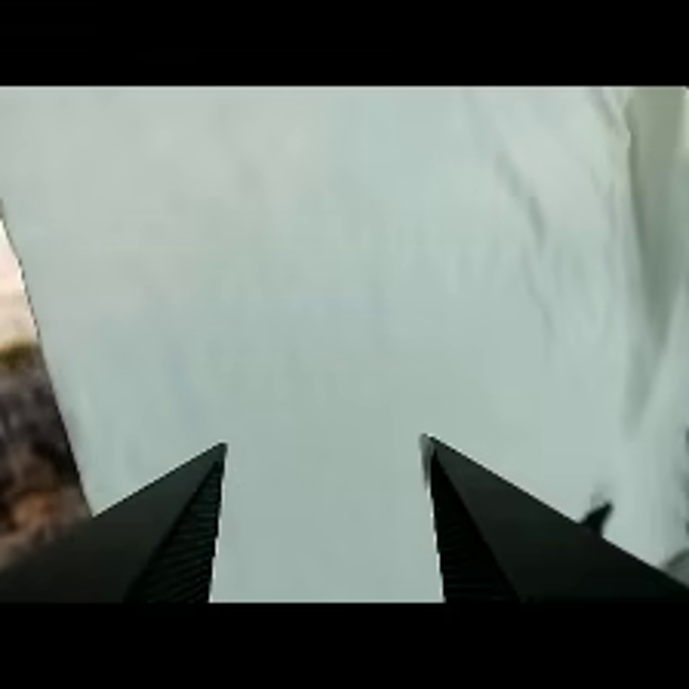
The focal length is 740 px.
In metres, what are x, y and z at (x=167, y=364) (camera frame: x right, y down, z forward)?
(-0.076, 0.004, 0.365)

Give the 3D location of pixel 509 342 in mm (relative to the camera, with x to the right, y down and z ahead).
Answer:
(145, -10, 572)

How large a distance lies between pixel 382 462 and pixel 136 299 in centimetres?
20.4

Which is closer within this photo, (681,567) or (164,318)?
(164,318)

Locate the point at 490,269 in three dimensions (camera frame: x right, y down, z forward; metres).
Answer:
(0.126, -0.065, 0.550)

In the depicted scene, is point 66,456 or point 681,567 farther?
point 681,567

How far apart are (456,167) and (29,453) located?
13.61 inches

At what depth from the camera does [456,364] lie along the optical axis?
528 mm

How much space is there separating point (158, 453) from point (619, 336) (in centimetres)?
49.3

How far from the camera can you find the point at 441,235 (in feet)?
1.665

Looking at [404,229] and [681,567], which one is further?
[681,567]

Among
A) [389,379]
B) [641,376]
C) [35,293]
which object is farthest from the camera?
[641,376]

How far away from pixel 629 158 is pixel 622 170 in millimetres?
16

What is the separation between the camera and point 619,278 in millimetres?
689

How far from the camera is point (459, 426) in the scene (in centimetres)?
53.4

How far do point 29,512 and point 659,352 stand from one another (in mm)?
642

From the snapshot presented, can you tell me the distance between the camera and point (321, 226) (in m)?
0.433

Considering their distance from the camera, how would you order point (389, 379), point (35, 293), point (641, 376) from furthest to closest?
point (641, 376), point (389, 379), point (35, 293)

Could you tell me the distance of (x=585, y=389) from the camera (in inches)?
25.81

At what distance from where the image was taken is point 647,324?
73.1cm

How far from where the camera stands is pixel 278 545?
42.0 centimetres

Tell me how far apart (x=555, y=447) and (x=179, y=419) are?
1.220 feet

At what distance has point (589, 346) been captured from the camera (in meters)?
0.656
